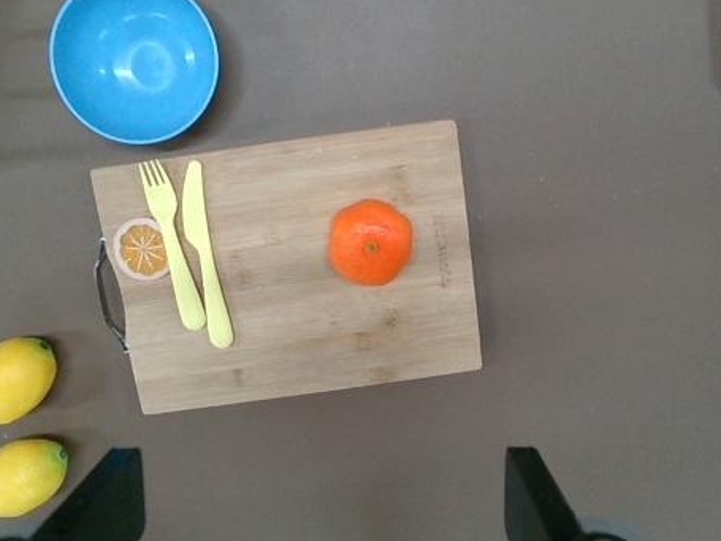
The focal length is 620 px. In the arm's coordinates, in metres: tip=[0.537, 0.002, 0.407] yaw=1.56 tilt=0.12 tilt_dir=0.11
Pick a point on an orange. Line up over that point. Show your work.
Orange: at (371, 234)
Going straight down, the gripper lands at: (346, 216)
Gap right in the picture ~ 0.021 m
Gap up in the picture ~ -0.012 m
Picture right, in the arm's axes = (cos(yaw), sin(yaw)) = (cos(1.56), sin(1.56)) = (0.011, 1.000)
Picture up, in the arm's axes = (-sin(yaw), cos(yaw)) = (-1.000, 0.011)
Move = gap right * picture right + gap up * picture up = 0.021 * (0.011, 1.000) + (-0.012) * (-1.000, 0.011) = (0.012, 0.021) m
Goal = tip + move = (0.537, 0.002) + (0.012, 0.021) = (0.549, 0.023) m
Length of the move = sqrt(0.012**2 + 0.021**2) = 0.024 m
Lined up before moving (within 0.02 m)? 0.024 >= 0.02, so no
